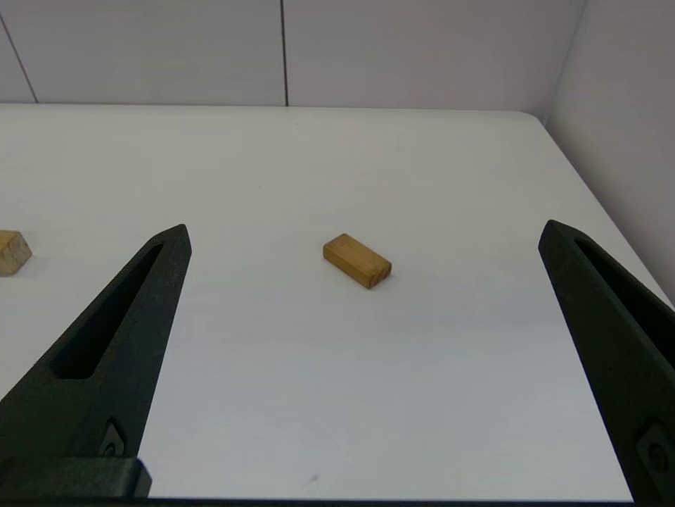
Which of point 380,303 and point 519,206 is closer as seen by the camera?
point 380,303

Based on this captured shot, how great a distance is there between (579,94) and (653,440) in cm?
65.6

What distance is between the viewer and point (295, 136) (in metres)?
0.606

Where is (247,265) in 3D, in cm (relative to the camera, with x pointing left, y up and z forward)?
(8.3, -1.1, 41.4)

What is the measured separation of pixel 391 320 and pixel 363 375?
61 millimetres

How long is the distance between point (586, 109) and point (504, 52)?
0.132 meters

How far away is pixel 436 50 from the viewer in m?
0.636

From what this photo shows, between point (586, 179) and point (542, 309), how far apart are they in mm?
293

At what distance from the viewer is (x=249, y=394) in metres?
0.316

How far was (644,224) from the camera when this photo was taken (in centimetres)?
51.0

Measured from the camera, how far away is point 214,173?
0.523 meters

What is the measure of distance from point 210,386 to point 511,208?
1.237ft

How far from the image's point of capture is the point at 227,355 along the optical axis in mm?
338

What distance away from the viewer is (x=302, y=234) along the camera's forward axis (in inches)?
17.83

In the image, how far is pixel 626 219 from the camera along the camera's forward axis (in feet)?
1.767

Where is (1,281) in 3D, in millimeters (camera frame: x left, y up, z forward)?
(304, -24, 367)

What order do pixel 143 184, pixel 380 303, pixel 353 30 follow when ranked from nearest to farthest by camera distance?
pixel 380 303, pixel 143 184, pixel 353 30

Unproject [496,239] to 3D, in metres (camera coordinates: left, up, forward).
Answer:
(-0.158, 0.014, 0.477)

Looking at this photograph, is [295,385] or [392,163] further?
[392,163]

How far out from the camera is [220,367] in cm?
32.9

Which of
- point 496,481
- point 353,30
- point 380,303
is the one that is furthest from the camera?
point 353,30

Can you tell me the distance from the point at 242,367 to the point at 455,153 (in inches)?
16.17
